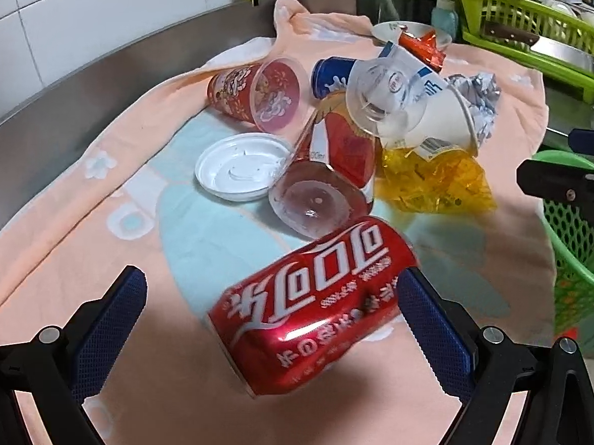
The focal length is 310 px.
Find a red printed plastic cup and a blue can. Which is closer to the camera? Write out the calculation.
Red printed plastic cup: at (267, 93), depth ~ 39.7 cm
Blue can: at (332, 73), depth ~ 35.7 cm
Compare the depths: 35.7 < 39.7
Closer: blue can
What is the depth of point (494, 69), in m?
0.457
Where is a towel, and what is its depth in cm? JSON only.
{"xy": [348, 439], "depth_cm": 12.3}
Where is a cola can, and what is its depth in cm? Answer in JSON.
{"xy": [287, 321], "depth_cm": 12.5}
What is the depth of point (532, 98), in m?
0.370
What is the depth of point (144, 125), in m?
0.365
